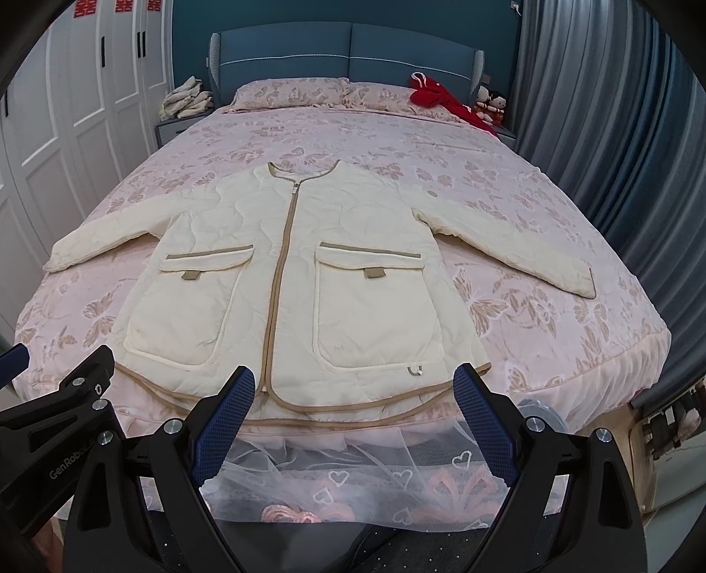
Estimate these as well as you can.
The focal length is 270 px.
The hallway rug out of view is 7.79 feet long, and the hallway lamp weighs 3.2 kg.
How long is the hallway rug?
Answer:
7.79 feet.
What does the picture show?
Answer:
A cream quilted jacket with brown trim is laid out on a pink floral bed, with black gripper jaws in the foreground.
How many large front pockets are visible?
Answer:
There are two large front pockets.
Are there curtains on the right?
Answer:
Yes, there are.
What distance is the zip @ column 279, row 273 from the camera at?
Answer:
Its depth is about 37.5 cm.
How much distance separates the camera from the spot at column 154, row 342?
Answer:
The depth is 27.4 cm.
